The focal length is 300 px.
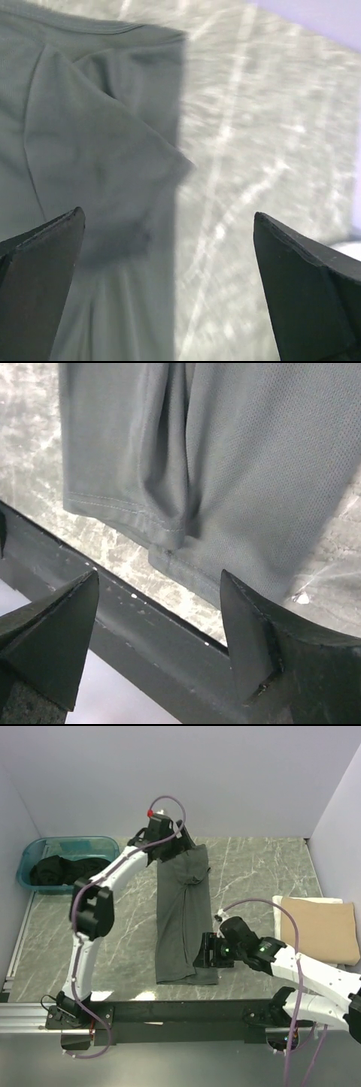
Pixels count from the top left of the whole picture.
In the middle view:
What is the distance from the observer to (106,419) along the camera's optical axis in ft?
0.73

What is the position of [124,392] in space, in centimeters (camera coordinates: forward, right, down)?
(20.6, -4.0, -10.7)

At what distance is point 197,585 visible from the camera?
23.1cm

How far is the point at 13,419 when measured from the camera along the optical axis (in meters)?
0.28

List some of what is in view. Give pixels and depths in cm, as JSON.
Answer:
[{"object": "hem", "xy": [178, 543], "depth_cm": 22.1}, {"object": "black rail", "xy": [147, 641], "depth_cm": 28.5}]

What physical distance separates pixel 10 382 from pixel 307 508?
0.29m

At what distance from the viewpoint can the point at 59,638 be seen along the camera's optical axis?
95mm

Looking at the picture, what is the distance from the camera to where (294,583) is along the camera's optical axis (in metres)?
0.19

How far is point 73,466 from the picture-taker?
0.858ft

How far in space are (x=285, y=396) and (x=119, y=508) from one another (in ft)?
0.49

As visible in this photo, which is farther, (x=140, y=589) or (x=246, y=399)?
(x=140, y=589)

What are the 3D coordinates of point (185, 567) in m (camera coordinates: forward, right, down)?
(0.231, 0.004, 0.018)

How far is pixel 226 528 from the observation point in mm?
201

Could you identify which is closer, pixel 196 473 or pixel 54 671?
pixel 54 671

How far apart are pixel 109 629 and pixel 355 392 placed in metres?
0.28

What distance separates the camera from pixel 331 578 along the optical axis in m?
0.17
